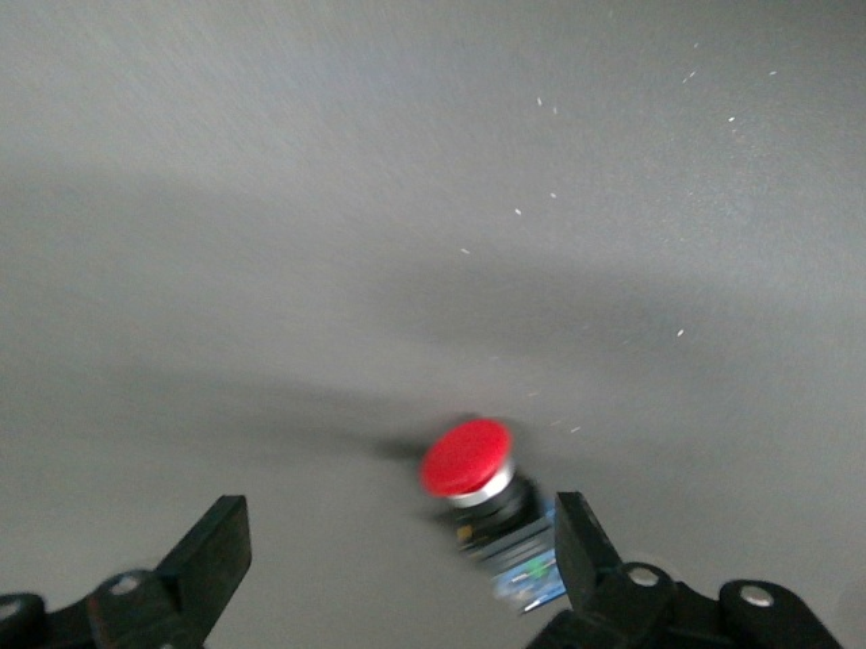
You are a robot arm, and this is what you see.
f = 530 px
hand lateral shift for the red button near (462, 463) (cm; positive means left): -2.0
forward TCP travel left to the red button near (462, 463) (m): 0.043
